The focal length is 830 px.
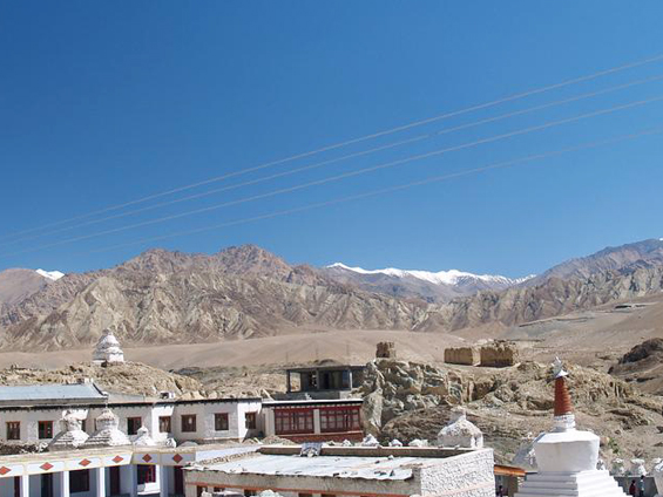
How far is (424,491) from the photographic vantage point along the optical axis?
20.1 meters

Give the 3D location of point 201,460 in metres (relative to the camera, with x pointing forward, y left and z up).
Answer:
(27.30, 4.32, -7.04)

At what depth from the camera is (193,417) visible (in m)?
37.7

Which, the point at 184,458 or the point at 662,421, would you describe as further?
the point at 662,421

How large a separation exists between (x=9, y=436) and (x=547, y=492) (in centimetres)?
2568

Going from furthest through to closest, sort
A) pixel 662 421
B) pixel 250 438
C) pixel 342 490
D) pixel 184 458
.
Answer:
1. pixel 662 421
2. pixel 250 438
3. pixel 184 458
4. pixel 342 490

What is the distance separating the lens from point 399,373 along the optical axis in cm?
4763

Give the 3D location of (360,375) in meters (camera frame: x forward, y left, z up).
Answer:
(49.19, -1.75, -7.61)

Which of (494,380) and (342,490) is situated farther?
(494,380)

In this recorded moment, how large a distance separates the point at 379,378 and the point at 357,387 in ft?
8.01

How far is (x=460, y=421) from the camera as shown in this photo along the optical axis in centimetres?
2784

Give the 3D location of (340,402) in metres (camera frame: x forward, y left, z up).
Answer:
(41.27, -0.47, -7.74)

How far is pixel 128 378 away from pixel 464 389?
2619 centimetres

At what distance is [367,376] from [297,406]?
8349mm

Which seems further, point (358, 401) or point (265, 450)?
point (358, 401)

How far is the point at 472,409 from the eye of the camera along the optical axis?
43878 millimetres

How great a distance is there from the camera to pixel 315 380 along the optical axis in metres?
49.3

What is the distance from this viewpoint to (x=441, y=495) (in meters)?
20.8

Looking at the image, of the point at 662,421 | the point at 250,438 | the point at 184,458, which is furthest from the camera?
the point at 662,421

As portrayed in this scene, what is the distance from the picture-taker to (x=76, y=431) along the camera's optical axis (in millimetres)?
31763

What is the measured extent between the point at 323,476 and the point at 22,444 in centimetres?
1886

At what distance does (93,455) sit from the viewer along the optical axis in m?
28.1

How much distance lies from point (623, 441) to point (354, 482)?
23302mm
